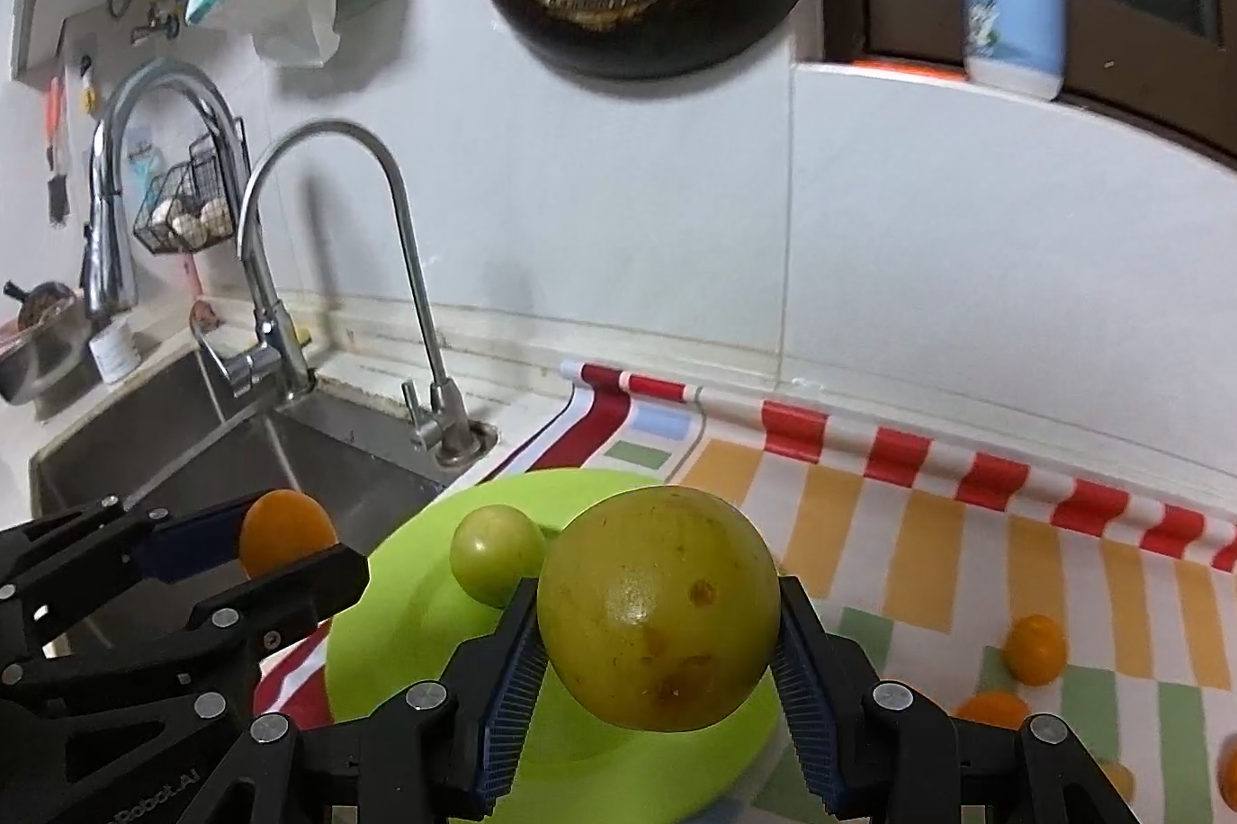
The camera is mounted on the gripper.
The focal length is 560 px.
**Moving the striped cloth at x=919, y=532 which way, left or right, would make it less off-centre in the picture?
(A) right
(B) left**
(B) left

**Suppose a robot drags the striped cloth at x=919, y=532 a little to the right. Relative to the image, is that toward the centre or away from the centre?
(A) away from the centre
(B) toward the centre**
(A) away from the centre

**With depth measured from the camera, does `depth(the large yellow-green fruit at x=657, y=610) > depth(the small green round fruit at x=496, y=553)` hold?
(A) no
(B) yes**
(A) no

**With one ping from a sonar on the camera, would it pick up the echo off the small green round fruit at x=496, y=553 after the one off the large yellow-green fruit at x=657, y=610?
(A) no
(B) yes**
(B) yes

